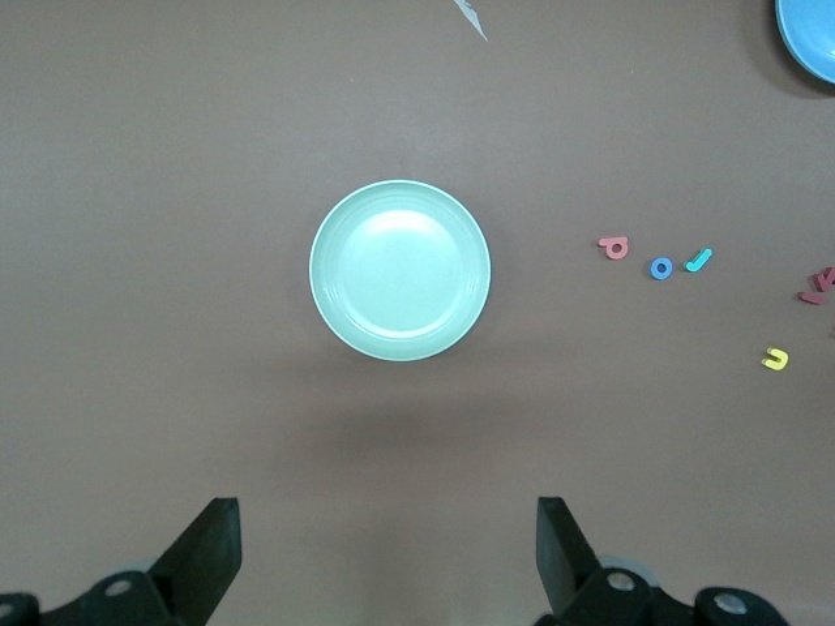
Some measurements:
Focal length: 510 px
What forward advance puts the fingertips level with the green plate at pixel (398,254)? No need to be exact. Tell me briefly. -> 41 centimetres more.
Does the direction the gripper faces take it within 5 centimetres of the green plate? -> No
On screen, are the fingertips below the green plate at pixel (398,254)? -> Yes.
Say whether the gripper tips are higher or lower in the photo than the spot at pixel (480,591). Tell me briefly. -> In the photo, the gripper tips appear higher than the spot at pixel (480,591).
